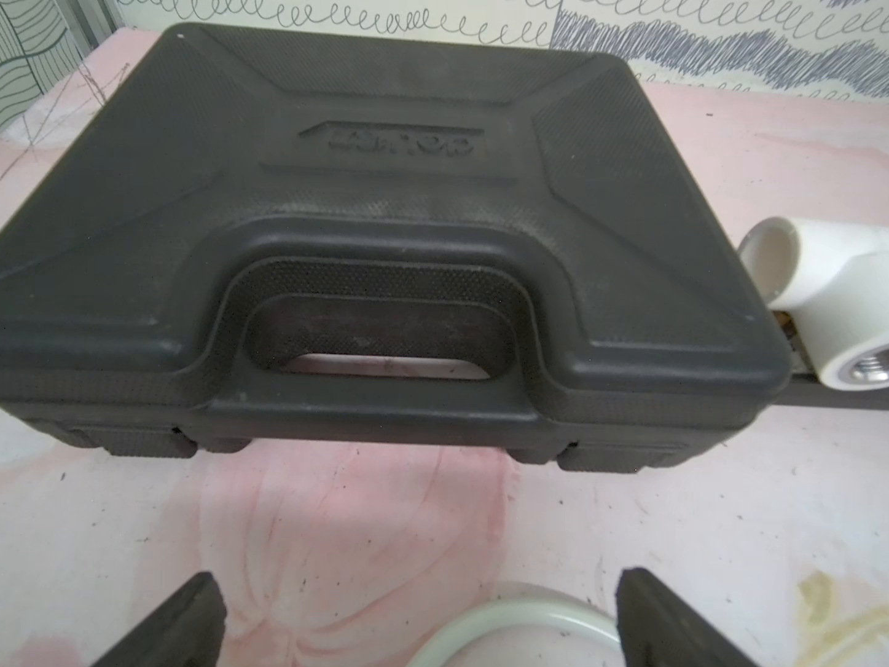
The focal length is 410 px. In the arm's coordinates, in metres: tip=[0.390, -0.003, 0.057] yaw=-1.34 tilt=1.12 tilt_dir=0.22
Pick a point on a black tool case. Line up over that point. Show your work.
Black tool case: pixel (349, 210)
Going straight down, the gripper lands at: (417, 620)
Gap right in the image ~ -0.022 m
Gap up in the image ~ 0.094 m
Image right, in the arm's axes = (cos(yaw), sin(yaw)) = (cos(-1.34), sin(-1.34)) = (0.229, -0.973)
Image up, in the arm's axes = (-sin(yaw), cos(yaw)) = (0.973, 0.229)
Move = gap right * image right + gap up * image up = -0.022 * (0.229, -0.973) + 0.094 * (0.973, 0.229) = (0.086, 0.043) m
New position = tip + move = (0.390, -0.003) + (0.086, 0.043) = (0.476, 0.040) m
Length of the move = sqrt(0.086**2 + 0.043**2) = 0.096 m
Lined up to begin with (within 0.02 m)? 0.096 >= 0.02, so no
